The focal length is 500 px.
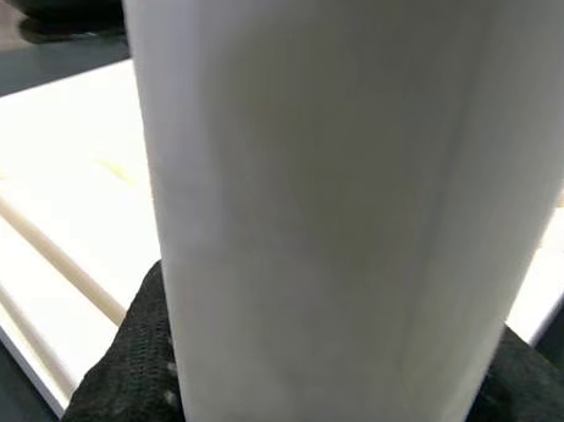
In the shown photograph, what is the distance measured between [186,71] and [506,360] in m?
0.053

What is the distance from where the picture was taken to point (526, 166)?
0.053 meters

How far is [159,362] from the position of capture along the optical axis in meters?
0.060

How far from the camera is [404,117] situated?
0.161ft

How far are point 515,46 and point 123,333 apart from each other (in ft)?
0.185

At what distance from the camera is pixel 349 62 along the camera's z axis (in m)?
0.047

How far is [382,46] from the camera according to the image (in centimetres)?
4.6

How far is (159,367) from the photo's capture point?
59 mm

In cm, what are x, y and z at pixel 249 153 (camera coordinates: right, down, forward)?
(-0.3, -0.6, 5.2)

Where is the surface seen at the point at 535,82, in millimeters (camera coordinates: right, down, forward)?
(24, -12, 49)

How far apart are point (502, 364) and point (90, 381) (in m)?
0.052

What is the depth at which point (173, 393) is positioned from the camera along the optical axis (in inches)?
2.25

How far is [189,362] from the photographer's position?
5.4 centimetres

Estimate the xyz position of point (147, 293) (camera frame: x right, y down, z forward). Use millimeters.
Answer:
(-20, 12, 71)

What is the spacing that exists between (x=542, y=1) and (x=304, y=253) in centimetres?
3.2

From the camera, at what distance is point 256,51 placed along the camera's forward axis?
0.048 meters
